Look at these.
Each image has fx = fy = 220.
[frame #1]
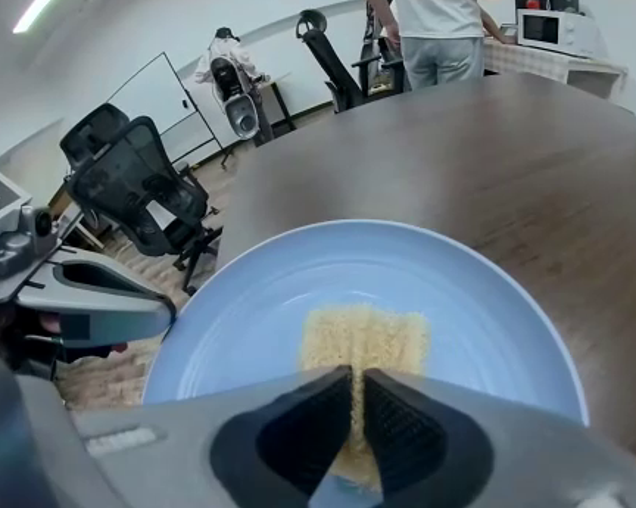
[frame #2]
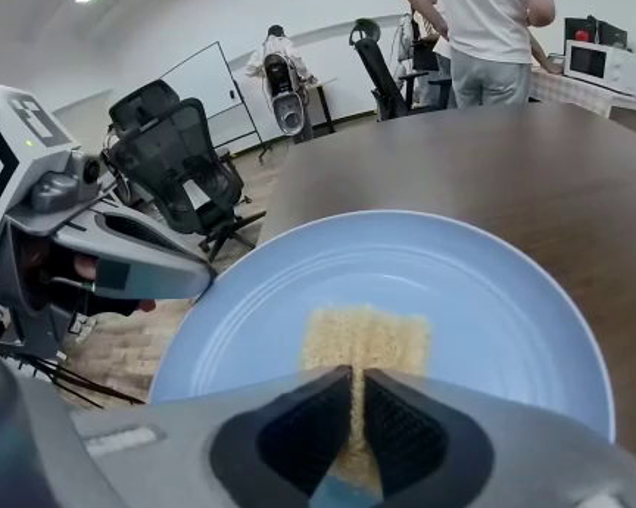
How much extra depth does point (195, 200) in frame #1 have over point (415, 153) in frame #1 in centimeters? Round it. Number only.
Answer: 103
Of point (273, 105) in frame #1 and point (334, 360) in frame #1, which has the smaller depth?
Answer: point (334, 360) in frame #1
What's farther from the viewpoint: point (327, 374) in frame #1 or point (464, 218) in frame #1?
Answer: point (464, 218) in frame #1
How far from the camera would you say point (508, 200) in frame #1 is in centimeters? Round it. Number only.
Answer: 15
